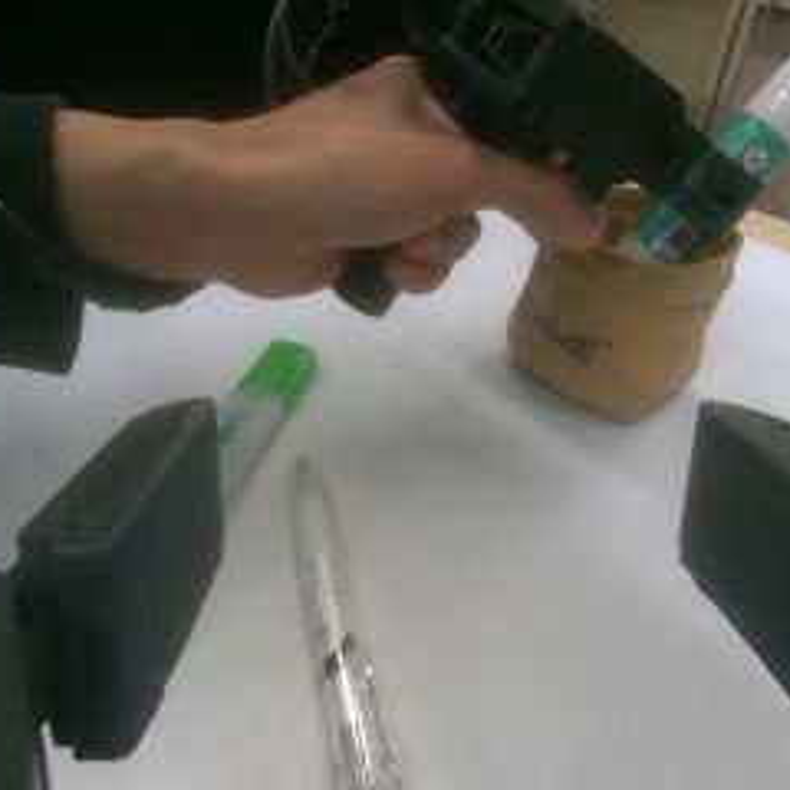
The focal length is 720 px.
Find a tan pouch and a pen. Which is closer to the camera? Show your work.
Tan pouch: pixel (613, 314), depth ≈ 28.1 cm
Pen: pixel (370, 762), depth ≈ 18.7 cm
Depths: 18.7 < 28.1
Closer: pen
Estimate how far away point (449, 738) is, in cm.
19.9
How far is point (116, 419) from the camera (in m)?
0.301
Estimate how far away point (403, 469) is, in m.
0.283
